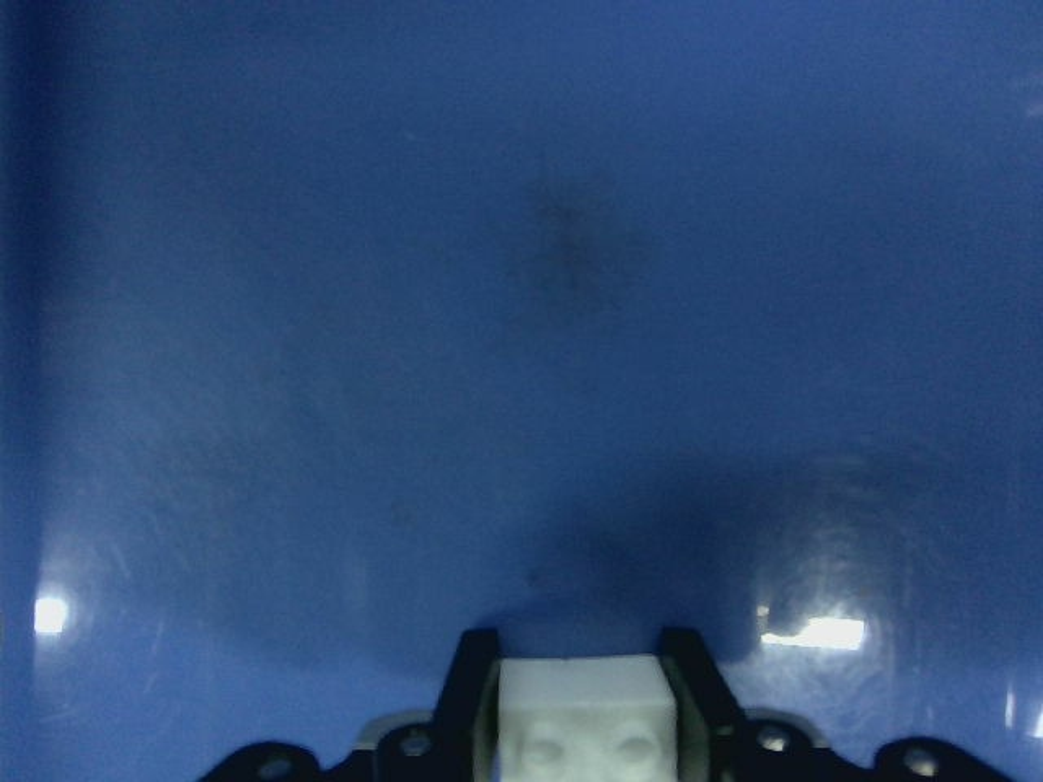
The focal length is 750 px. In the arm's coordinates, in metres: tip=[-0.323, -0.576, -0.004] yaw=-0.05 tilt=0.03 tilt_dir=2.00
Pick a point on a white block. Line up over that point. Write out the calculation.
White block: at (584, 722)
Going straight down, the gripper lands at: (584, 664)
Gap right in the picture: about -0.001 m
Gap up in the picture: about -0.001 m
Picture right, in the arm's axes = (cos(yaw), sin(yaw)) = (cos(-0.05), sin(-0.05)) = (0.999, -0.050)
Picture up, in the arm's axes = (-sin(yaw), cos(yaw)) = (0.050, 0.999)
Move = gap right * picture right + gap up * picture up = -0.001 * (0.999, -0.050) + (-0.001) * (0.050, 0.999) = (-0.001, -0.001) m
Goal = tip + move = (-0.323, -0.576) + (-0.001, -0.001) = (-0.324, -0.577) m
Length of the move = sqrt((-0.001)^2 + (-0.001)^2) = 0.001 m
Lined up already (within 0.02 m)? 0.001 < 0.02, so yes
